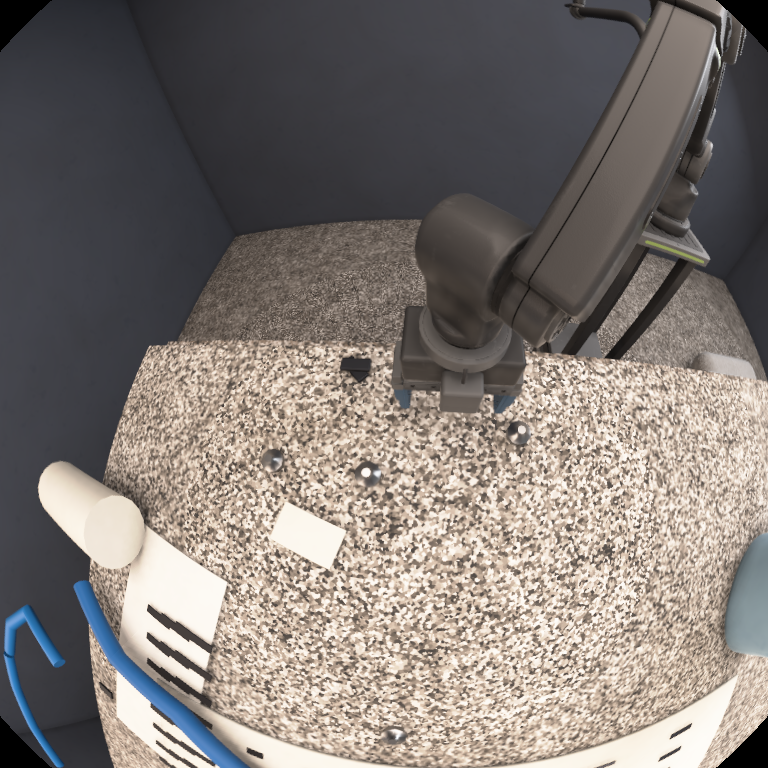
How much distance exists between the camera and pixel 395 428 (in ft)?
1.17

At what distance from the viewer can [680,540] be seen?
0.756ft

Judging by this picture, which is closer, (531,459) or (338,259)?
(531,459)

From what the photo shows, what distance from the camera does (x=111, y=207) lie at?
0.88 meters

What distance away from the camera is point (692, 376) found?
32.5 cm

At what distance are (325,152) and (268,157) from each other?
36.0 centimetres

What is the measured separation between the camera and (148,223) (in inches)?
45.38

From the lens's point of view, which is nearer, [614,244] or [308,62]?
[614,244]

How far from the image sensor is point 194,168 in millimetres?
1354

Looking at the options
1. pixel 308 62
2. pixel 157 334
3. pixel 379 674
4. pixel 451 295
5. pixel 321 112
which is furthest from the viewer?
pixel 157 334

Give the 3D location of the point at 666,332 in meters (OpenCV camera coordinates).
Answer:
(1.613, -0.294, 1.202)

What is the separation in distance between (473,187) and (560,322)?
180.1cm

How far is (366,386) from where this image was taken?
386mm

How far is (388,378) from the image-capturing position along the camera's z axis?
0.39 meters

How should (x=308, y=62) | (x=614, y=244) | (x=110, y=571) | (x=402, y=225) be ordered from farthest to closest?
(x=402, y=225), (x=308, y=62), (x=110, y=571), (x=614, y=244)

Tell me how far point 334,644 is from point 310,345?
0.42 m

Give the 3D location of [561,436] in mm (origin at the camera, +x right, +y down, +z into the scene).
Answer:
(216, 64, 326)

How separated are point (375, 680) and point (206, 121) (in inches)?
90.54

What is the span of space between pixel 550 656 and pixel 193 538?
0.46 meters

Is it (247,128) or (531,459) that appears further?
(247,128)

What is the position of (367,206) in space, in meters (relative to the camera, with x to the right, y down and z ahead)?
(-0.104, -1.118, 1.705)

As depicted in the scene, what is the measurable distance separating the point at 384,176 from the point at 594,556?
188.8 centimetres

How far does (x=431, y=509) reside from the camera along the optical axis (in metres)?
0.31
